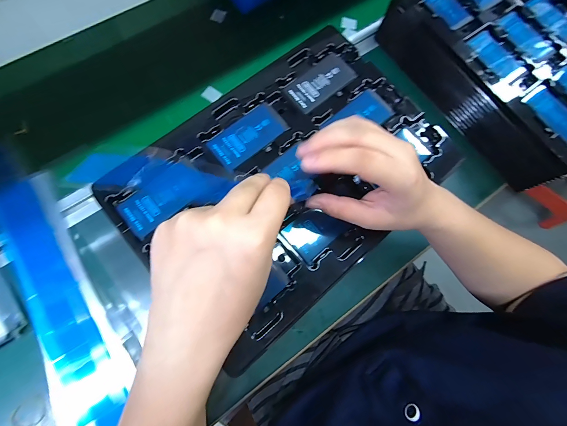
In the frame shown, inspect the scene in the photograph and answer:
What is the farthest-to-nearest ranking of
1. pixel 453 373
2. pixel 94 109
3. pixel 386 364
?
pixel 94 109, pixel 386 364, pixel 453 373

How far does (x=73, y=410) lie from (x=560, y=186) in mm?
1766

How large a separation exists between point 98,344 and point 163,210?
0.19 m

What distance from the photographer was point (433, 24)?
14.91 inches

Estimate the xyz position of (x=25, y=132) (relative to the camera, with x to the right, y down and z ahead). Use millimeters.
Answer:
(-354, -111, 377)

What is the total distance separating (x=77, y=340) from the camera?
1.050ft

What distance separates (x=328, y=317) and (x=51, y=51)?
0.56 m

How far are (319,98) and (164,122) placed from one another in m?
0.20

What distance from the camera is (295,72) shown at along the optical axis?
1.053 feet

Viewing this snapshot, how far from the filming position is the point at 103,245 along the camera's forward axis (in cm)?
35.4

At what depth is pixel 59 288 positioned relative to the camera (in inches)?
13.02

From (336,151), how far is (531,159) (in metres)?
0.34

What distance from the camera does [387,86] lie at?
0.32m

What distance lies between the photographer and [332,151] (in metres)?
0.20

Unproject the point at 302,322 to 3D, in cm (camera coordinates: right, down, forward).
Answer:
(2.4, 13.9, 34.9)

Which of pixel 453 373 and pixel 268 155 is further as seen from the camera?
pixel 268 155

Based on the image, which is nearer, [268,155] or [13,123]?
[268,155]

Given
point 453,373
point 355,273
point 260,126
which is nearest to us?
point 453,373

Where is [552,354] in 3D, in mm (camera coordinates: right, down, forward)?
(193, 101, 196)

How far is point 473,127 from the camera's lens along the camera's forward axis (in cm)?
40.6

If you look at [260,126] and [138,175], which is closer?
[138,175]

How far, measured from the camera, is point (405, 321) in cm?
36.3

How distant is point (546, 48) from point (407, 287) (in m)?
0.39
